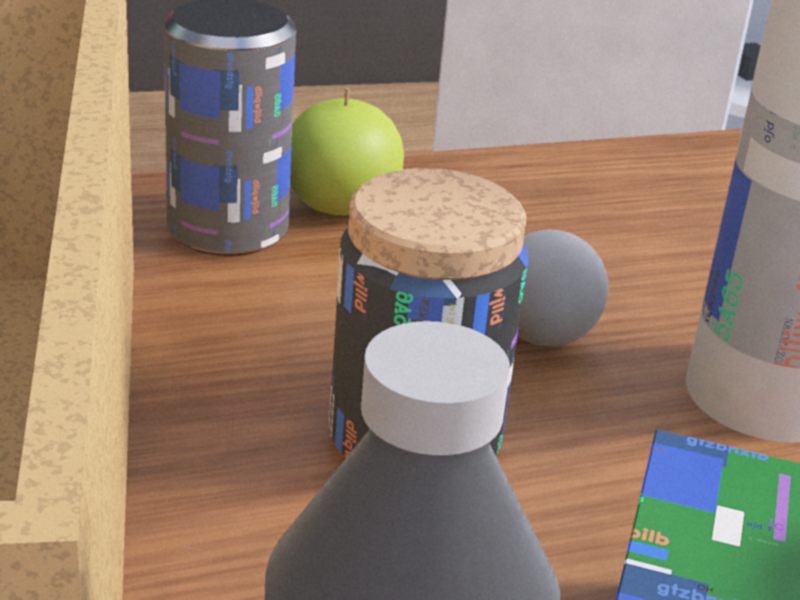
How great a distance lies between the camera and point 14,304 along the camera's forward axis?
0.655 meters

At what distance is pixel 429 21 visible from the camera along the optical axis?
3331mm

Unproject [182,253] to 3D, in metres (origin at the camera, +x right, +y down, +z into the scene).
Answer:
(-0.116, -0.025, 0.716)

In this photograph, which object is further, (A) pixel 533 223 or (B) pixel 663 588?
(A) pixel 533 223

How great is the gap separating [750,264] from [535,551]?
0.313 meters

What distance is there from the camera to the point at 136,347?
63.7 cm

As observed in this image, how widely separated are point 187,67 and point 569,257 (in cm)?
20.9

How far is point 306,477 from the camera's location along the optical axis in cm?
56.4

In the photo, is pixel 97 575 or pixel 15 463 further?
pixel 15 463

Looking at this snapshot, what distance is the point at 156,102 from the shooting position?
10.432 feet

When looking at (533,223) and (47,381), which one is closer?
(47,381)

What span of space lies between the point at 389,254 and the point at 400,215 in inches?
0.79

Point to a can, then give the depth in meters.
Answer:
(228, 124), 0.673 meters

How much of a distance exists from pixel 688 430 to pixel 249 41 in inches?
10.99

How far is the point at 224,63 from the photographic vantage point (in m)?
0.656

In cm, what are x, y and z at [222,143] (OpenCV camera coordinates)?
(-8.9, -7.9, 67.8)

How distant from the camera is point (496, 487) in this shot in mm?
288

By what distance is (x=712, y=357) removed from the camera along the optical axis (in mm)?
615
